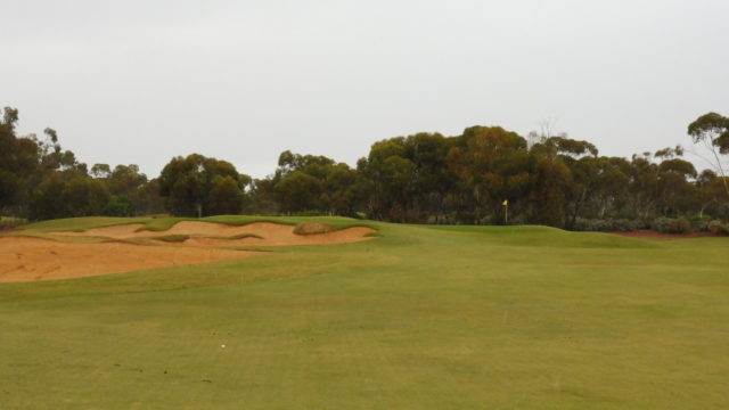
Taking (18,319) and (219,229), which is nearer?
(18,319)

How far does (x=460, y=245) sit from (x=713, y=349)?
2802cm

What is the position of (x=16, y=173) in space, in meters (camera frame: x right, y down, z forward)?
(-42.70, -3.84, 72.56)

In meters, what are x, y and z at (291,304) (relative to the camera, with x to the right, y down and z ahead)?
(-2.02, 2.73, 16.22)

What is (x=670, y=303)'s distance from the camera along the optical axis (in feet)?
51.9

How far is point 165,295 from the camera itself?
18188 millimetres

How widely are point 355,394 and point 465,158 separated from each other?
2791 inches

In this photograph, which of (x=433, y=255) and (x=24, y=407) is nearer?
(x=24, y=407)

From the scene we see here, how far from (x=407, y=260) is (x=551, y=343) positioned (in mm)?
17413

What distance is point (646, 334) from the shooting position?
39.2 ft

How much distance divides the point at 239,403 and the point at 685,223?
6874 centimetres

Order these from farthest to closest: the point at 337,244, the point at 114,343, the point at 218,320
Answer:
the point at 337,244 > the point at 218,320 > the point at 114,343

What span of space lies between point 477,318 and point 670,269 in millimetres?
14576

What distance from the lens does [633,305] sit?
614 inches

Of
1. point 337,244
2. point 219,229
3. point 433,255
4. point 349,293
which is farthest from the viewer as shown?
point 219,229

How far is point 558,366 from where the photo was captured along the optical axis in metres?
9.15

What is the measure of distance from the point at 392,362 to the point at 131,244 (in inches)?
1018

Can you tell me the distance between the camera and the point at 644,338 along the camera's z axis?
1146cm

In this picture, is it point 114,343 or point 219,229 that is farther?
point 219,229

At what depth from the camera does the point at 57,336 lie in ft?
38.0

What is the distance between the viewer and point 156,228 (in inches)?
2008

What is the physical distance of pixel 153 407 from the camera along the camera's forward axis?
678 centimetres

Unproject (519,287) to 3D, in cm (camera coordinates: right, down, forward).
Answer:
(496, 263, 1886)
